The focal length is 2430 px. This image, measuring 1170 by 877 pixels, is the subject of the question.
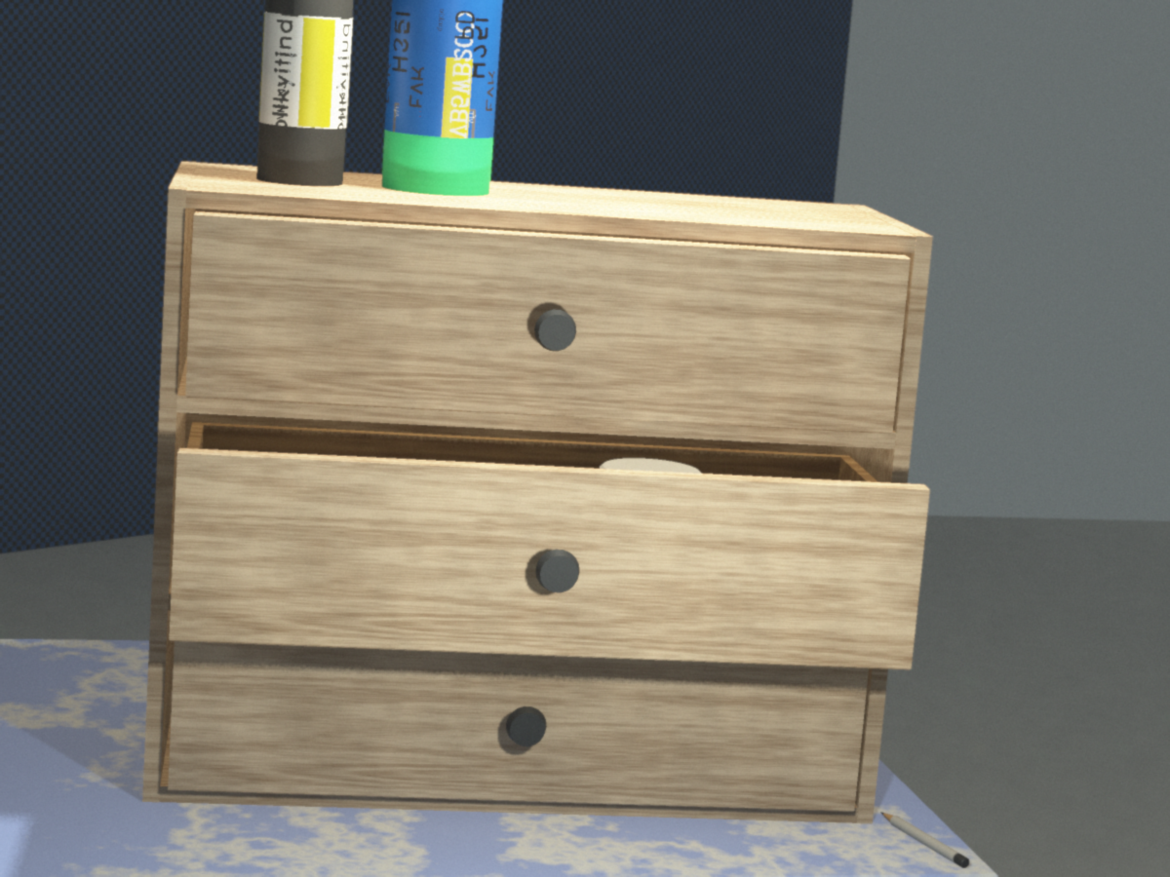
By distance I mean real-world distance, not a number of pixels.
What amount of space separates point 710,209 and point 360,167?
14.357 feet

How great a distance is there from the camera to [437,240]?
5.230ft

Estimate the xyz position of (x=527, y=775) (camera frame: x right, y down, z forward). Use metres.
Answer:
(-0.039, 0.232, 1.675)

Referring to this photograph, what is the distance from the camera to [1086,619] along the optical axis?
5.66m

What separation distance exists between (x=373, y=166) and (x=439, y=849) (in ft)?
14.95

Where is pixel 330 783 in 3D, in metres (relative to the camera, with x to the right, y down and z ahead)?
(-0.174, 0.236, 1.659)

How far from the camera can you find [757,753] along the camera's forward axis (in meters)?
1.69

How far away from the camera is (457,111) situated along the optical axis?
1.67 m

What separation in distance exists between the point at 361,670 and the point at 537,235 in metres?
0.32

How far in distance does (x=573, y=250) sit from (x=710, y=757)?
1.208 ft

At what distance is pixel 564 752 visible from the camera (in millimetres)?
1675

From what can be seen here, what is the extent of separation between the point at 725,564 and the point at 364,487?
23.6 centimetres

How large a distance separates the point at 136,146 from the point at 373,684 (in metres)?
4.08

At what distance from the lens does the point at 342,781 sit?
1.66 metres

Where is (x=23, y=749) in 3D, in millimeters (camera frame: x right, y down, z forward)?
(-403, 224, 1744)

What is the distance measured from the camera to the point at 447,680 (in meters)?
1.66

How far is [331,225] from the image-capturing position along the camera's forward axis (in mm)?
1584

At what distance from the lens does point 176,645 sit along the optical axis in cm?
162.7

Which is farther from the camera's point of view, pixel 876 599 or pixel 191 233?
pixel 191 233

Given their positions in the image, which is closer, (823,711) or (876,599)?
(876,599)
